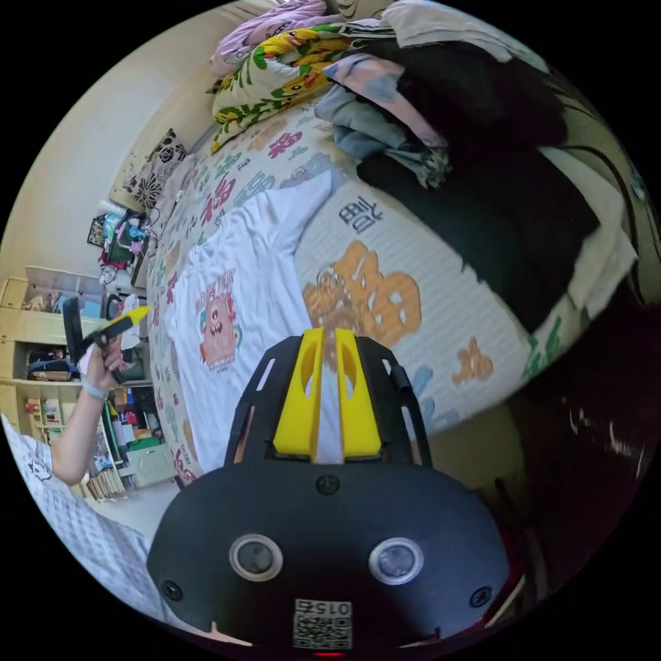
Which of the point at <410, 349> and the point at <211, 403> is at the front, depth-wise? the point at <410, 349>
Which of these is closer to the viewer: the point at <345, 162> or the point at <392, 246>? the point at <392, 246>
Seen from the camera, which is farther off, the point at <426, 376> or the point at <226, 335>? the point at <226, 335>
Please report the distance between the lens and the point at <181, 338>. 530 millimetres
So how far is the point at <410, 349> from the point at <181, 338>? 669 millimetres
